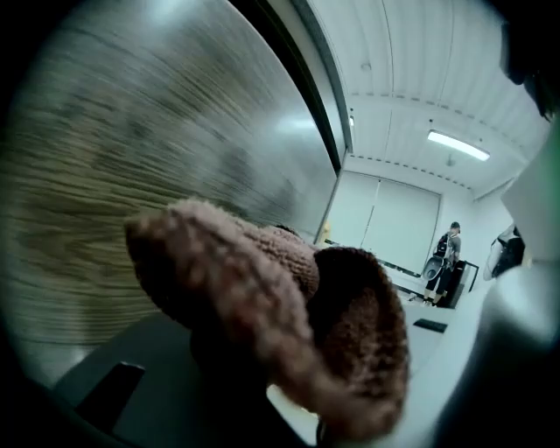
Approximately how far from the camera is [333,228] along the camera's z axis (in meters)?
3.520

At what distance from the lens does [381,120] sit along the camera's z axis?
1.717 metres

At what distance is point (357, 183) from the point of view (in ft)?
10.989

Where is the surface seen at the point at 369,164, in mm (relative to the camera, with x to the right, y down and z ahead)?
(2392, -1609, 3102)

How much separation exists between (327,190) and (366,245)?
11.525 feet

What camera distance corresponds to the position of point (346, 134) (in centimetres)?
20.0

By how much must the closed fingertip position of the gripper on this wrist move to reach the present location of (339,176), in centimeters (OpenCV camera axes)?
(10.0, -14.3, 12.5)

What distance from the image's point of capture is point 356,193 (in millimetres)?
3336

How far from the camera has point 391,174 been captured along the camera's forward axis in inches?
109.68

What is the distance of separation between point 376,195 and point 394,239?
121.4cm

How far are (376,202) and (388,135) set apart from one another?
1.671 meters

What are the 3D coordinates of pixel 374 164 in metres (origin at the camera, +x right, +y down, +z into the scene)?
(2.514, -1.594, 3.025)

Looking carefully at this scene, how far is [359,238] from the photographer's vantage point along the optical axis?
3.132 meters

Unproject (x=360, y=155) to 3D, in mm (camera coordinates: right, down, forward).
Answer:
(2104, -1854, 3086)

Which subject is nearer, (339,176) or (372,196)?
(339,176)

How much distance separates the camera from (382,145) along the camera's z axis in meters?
2.335

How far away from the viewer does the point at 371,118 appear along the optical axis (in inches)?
70.97

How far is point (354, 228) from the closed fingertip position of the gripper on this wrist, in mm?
3645

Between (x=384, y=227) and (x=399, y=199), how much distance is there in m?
0.851

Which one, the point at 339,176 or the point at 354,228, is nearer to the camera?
the point at 339,176

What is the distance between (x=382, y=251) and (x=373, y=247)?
0.264 metres

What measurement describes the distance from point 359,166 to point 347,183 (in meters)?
0.576
